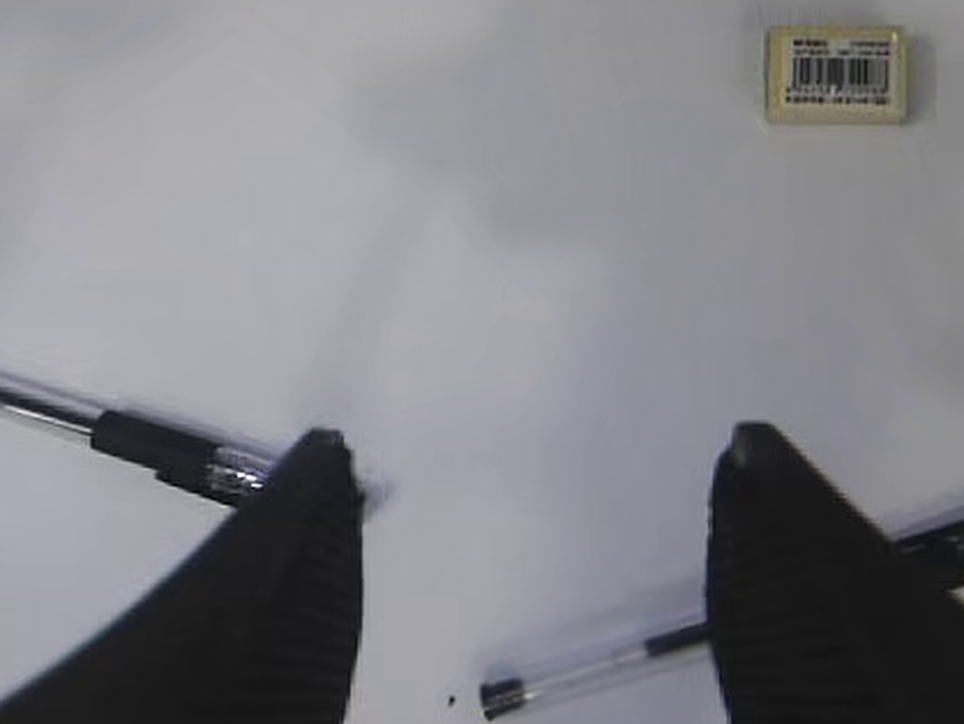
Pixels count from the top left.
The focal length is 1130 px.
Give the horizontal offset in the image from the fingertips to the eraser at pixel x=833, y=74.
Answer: About 3.0 inches right, I think.
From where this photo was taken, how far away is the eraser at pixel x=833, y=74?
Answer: 10.7 inches or so.
